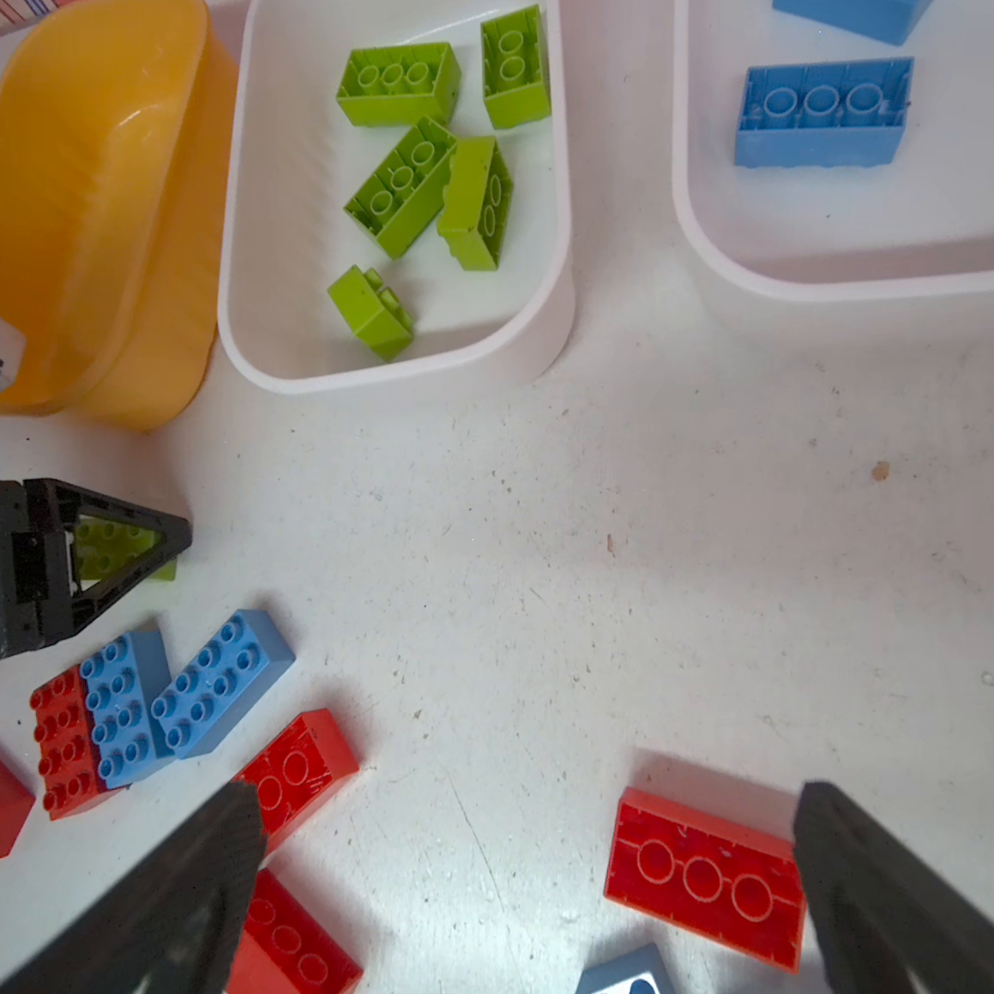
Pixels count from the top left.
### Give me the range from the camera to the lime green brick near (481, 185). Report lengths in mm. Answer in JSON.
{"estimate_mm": 271}

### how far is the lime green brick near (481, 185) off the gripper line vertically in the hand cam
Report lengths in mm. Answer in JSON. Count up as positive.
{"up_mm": 83}

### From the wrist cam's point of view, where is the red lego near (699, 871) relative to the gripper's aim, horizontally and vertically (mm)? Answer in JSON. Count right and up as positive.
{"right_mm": 63, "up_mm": -115}

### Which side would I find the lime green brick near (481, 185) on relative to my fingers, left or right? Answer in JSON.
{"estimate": "left"}

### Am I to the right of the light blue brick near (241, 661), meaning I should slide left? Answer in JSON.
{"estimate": true}

